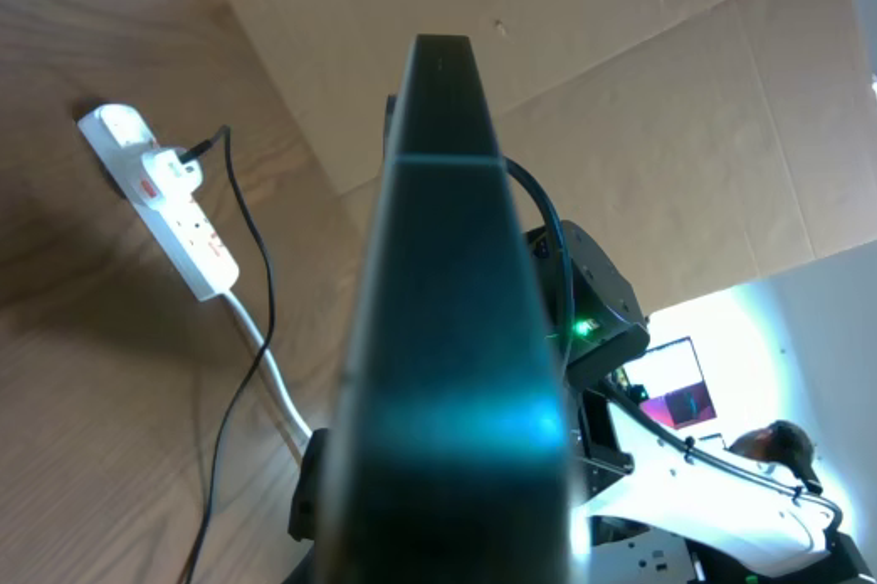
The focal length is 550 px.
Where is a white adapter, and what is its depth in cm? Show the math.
Pixel: (158, 182)
Opposite edges: (109, 105), (234, 282)
Apparent size = sqrt((234 - 109)**2 + (282 - 105)**2) = 217 px
Real size ~ 20.3 cm
Depth = focal length * real size / apparent size = 550 * 20.3 / 217 = 51.5 cm
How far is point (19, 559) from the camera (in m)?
0.337
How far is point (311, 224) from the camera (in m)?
0.834
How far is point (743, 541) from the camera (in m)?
0.341
